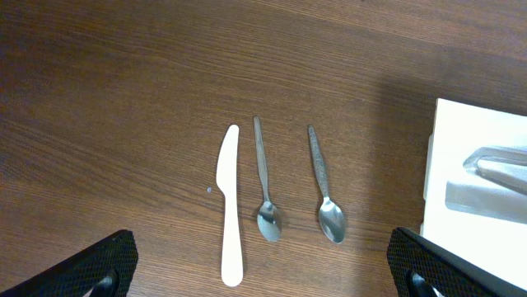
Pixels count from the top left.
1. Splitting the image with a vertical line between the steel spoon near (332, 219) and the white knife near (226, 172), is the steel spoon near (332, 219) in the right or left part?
right
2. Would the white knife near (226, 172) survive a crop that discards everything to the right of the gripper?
yes
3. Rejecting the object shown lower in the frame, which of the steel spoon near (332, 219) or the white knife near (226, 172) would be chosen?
the white knife
